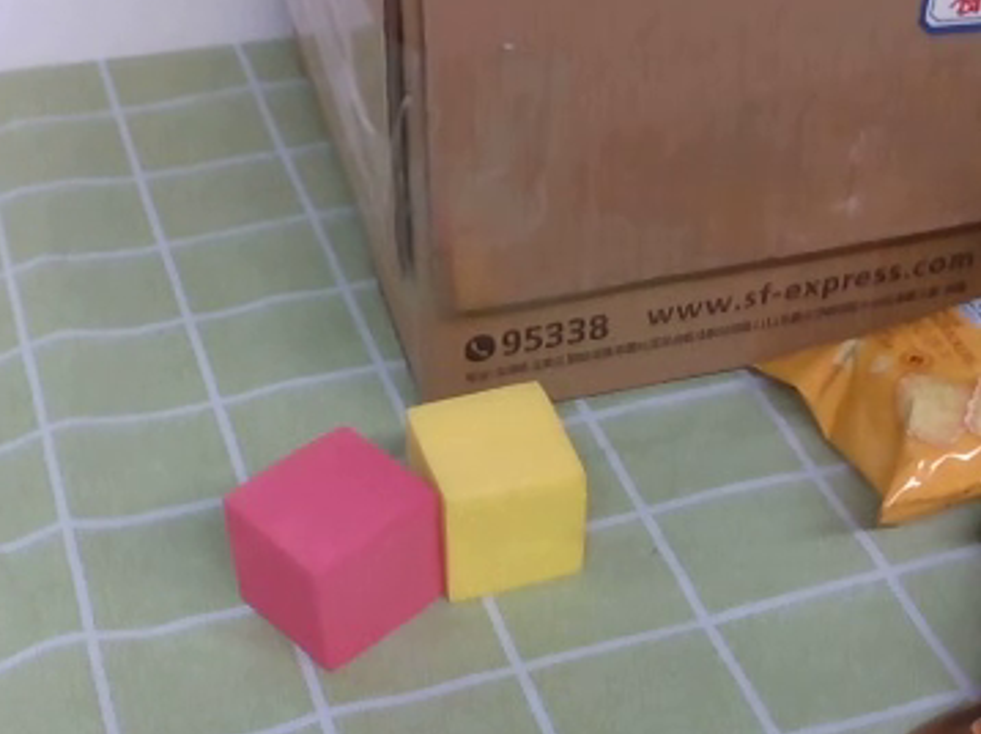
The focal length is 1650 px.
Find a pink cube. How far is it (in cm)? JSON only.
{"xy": [338, 532], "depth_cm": 38.9}
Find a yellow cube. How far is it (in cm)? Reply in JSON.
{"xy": [494, 450], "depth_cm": 40.8}
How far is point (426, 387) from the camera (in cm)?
46.6
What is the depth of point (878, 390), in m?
0.442
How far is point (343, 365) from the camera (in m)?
0.494
